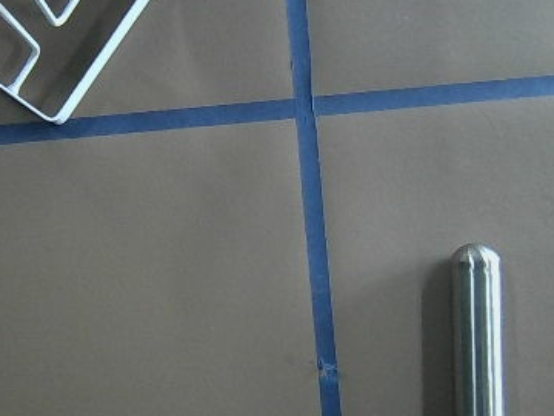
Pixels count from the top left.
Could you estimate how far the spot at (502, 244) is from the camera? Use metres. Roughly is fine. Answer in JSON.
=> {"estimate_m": 0.37}
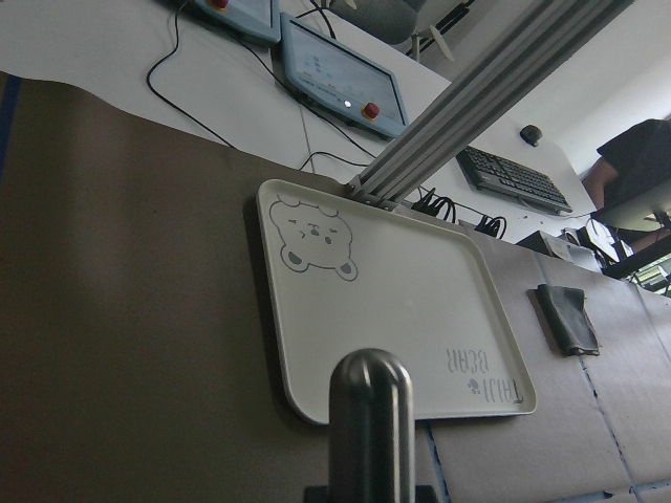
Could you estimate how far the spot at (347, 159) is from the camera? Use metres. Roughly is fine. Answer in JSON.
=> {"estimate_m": 0.75}
